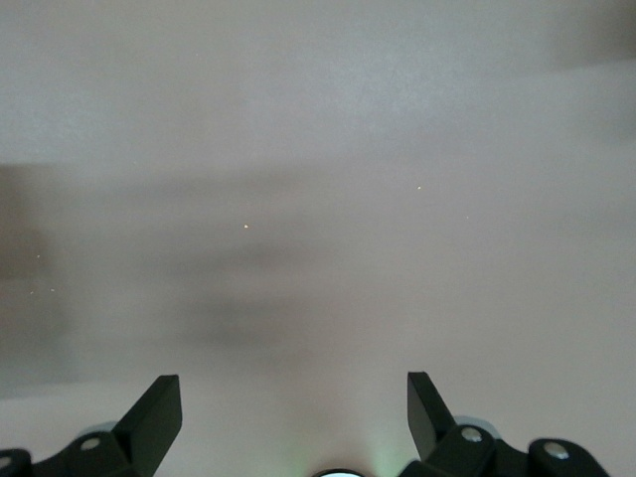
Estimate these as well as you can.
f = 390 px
- The bare table at 319,198 and the spot at 303,399: which one is nearer to the camera?
- Should be the bare table at 319,198.
- I'd like to know which is nearer the camera: the spot at 335,288 or the spot at 347,87.
- The nearer one is the spot at 347,87.
- Of the spot at 258,334 and the spot at 575,98, which lies nearer to the camera?
- The spot at 575,98 is nearer the lens.
- In this picture, how far from the camera is the spot at 351,182? No need to be exact.
- Somewhere near 525 millimeters.
- How far is the spot at 278,211 from me, looking through this camera? No need to be exact.
- Depth: 538 millimeters.
